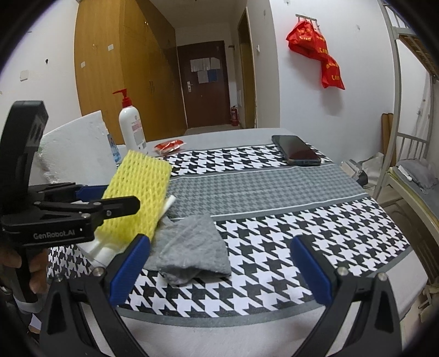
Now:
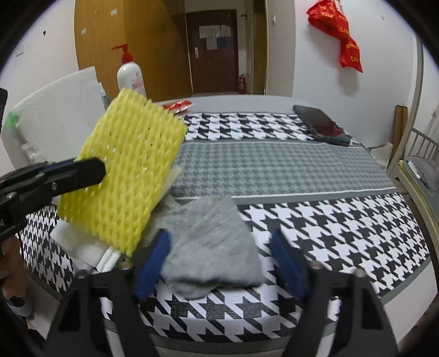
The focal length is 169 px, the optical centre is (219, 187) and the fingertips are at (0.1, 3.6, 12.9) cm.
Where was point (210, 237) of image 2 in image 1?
[192, 241]
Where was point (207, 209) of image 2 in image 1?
[191, 223]
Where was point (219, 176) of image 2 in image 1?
[203, 202]
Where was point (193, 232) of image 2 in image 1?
[180, 237]
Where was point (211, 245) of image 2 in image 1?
[192, 247]
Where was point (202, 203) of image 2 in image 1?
[189, 220]
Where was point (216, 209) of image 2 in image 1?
[198, 222]
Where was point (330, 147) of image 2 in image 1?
[301, 169]
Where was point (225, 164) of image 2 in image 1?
[208, 192]
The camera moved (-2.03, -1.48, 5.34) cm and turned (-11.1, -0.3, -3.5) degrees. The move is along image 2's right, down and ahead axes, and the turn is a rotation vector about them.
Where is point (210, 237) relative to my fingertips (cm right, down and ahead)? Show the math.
In image 1: (192, 241)
Lens distortion: small
With the camera's turn undone = (192, 241) rotated by (11.1, 0.3, 3.5) degrees = (192, 205)
Parallax in y = 205 - 237 = -32 px
Pixels from centre = 205 - 187 = 18 px
Depth = (focal length * move down - pixels from centre * move ahead) / parallax = (169 * (-1.48) - 18 * 5.34) / (-32) = (-250.12 - 96.12) / (-32) = -346.24 / (-32) = 10.8 cm
Right of the camera = (x - centre x) * depth / focal length = (210 - 219) * 10.8 / 169 = -0.6 cm
Down from the camera = (y - centre y) * depth / focal length = (237 - 187) * 10.8 / 169 = 3.2 cm
From the fingertips = (right, down, depth) - fingertips = (-0.6, 3.2, 10.8) - (0.1, 3.6, 12.9) = (-0.7, -0.4, -2.1) cm
Between the fingers? yes
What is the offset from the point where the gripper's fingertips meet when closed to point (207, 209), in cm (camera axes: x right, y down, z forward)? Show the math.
In image 1: (191, 223)
Lens distortion: too large to triangulate
Depth: about 13.2 cm
Right of the camera = (x - centre x) * depth / focal length = (207 - 219) * 13.2 / 169 = -0.9 cm
Down from the camera = (y - centre y) * depth / focal length = (209 - 187) * 13.2 / 169 = 1.7 cm
From the fingertips = (right, down, depth) - fingertips = (-0.9, 1.7, 13.2) - (0.1, 3.6, 12.9) = (-1.0, -1.9, 0.3) cm
Between the fingers? maybe
